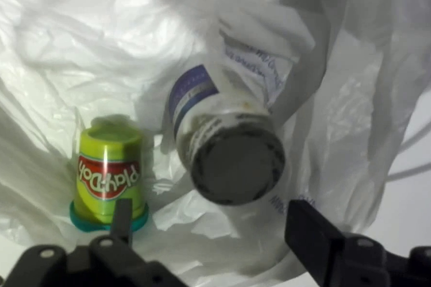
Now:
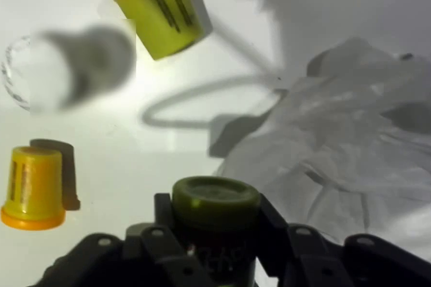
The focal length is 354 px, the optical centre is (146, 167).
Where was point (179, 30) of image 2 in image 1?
out of view
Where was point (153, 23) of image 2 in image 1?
out of view
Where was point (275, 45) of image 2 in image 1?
out of view
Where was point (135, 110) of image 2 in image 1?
out of view
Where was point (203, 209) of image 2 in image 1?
moved
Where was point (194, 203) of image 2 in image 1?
moved
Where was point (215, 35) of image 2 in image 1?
out of view
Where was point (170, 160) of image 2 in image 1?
out of view
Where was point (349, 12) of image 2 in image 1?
out of view
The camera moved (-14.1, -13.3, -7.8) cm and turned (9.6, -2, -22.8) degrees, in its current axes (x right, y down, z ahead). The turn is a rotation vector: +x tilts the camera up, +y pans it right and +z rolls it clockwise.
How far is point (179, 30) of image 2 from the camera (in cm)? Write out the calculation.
Same point in image 1: out of view, so can't triangulate
Depth by eye ≈ 20.9 cm
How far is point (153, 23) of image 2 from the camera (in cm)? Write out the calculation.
Same point in image 1: out of view, so can't triangulate
Depth by eye ≈ 20.9 cm
